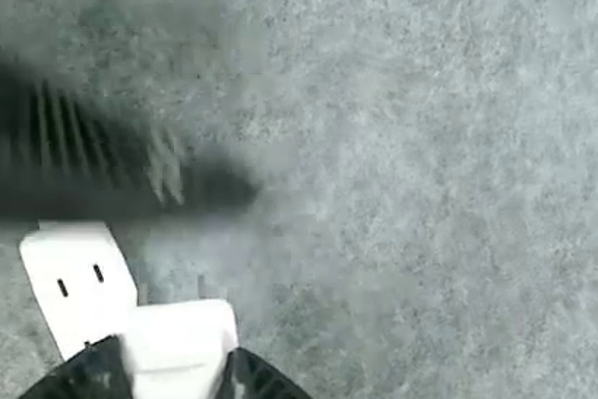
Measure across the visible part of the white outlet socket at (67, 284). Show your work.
True span ≈ 2.9 cm
Opposite edges: (37, 298), (124, 260)
Span in the image = √((124 − 37)² + (298 − 260)²) = 95 px
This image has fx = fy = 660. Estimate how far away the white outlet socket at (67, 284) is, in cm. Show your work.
Distance from the camera = focal length × true span / span in the image = 660 × 2.9 / 95 = 20.1 cm
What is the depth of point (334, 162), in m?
0.237
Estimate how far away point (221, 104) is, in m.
0.224
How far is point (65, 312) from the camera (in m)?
0.207
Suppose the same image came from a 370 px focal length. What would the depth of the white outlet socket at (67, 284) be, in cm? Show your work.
Distance from the camera = focal length × true span / span in the image = 370 × 2.9 / 95 = 11.3 cm
